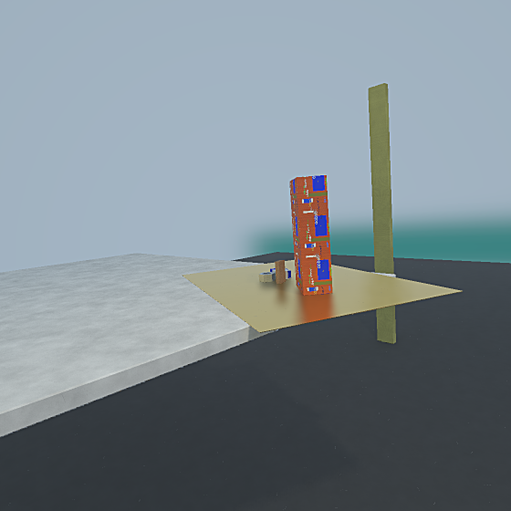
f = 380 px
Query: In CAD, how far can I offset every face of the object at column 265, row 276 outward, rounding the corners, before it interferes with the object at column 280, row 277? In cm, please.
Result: 2.6 centimeters.
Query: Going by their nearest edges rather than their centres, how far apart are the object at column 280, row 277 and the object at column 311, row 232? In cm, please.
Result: 5.2 centimeters.
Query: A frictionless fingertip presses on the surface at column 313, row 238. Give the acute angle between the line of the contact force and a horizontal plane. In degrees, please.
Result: 0 degrees.
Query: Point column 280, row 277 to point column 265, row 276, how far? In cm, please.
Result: 5.0 centimeters.
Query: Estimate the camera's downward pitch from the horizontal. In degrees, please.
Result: 7 degrees.
